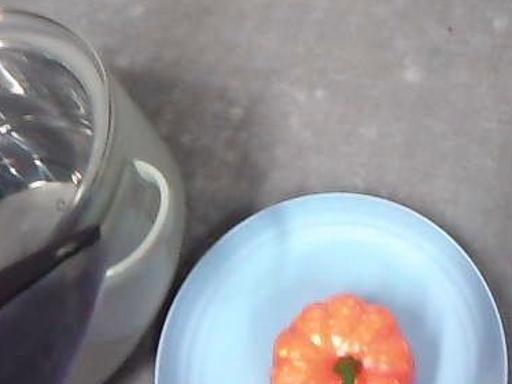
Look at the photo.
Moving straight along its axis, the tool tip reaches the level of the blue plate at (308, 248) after 0.24 meters.
